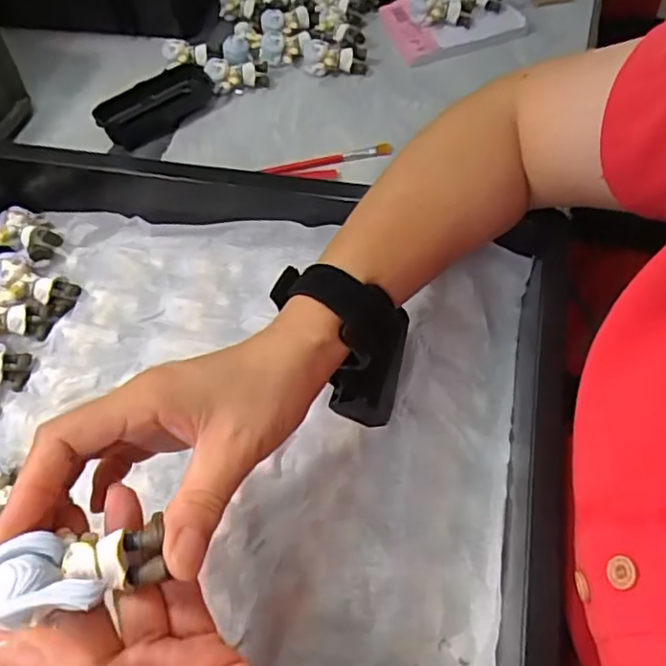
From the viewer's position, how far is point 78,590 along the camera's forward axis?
8.27 inches

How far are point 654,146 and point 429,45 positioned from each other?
1.241 feet

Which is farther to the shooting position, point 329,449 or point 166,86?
point 166,86

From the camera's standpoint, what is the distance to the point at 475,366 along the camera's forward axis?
15.54 inches

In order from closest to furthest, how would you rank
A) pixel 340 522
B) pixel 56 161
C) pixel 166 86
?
pixel 340 522, pixel 56 161, pixel 166 86

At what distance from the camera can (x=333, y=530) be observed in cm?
34.5

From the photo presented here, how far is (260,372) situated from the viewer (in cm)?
27.1

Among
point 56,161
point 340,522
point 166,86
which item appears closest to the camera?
point 340,522

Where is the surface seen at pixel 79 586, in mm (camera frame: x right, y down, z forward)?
(-86, 87, 211)

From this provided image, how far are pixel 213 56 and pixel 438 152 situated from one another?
0.358 m

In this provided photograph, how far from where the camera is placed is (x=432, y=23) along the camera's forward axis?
0.576 metres

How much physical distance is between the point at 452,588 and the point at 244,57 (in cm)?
52.0

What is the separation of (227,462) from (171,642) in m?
0.068

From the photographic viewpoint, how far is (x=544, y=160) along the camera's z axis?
0.321 m

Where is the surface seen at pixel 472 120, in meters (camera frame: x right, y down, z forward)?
(0.079, -0.120, 0.330)

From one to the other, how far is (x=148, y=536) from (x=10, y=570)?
4.7cm

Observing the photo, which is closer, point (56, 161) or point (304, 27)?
point (56, 161)

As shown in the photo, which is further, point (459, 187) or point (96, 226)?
point (96, 226)

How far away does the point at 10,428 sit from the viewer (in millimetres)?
402

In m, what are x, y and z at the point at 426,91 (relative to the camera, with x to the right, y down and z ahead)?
(0.092, -0.238, 0.576)

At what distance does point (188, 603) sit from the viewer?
240 mm

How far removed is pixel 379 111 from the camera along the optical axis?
0.579 m

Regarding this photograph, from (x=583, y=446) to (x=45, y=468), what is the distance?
21.4 centimetres
